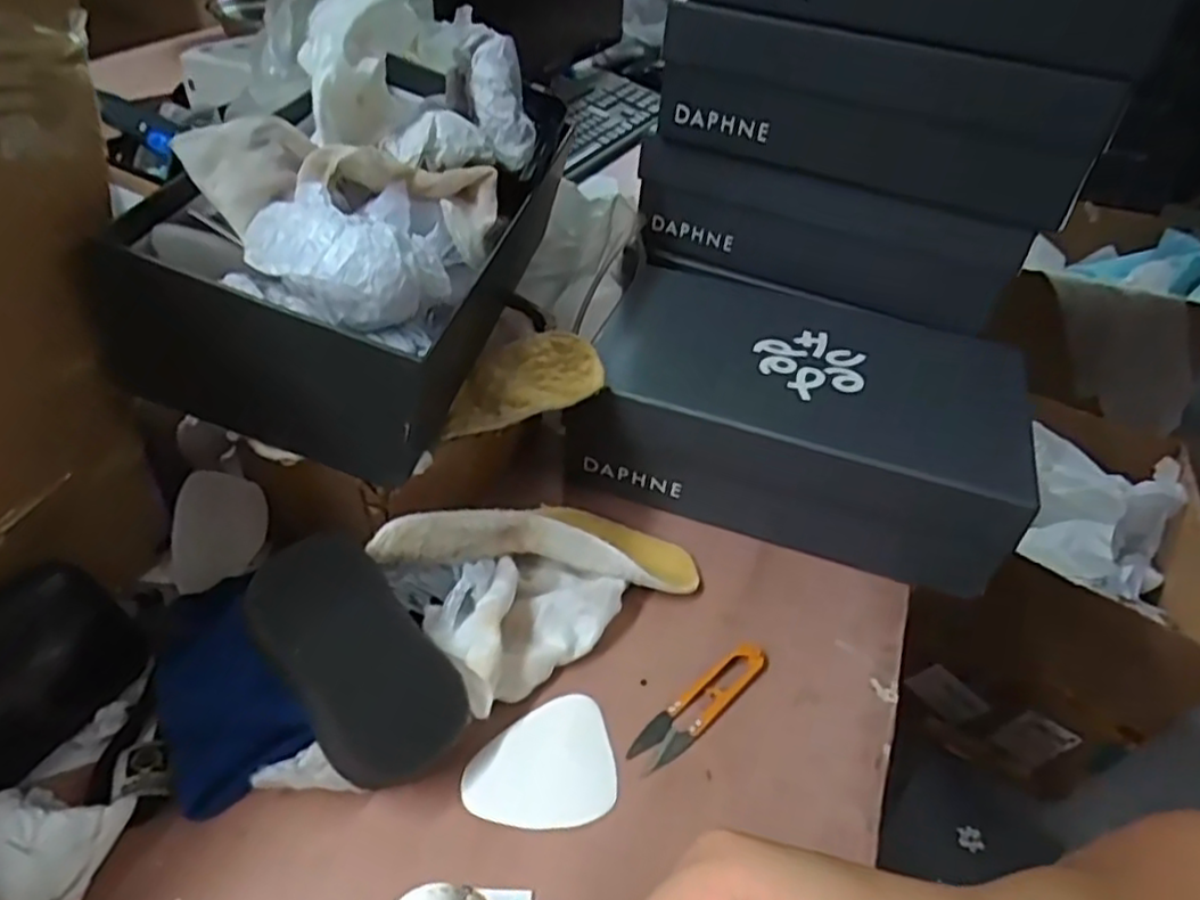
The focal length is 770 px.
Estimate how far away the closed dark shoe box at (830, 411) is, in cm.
57.5
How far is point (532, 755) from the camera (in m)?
0.401
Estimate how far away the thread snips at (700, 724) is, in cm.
43.9
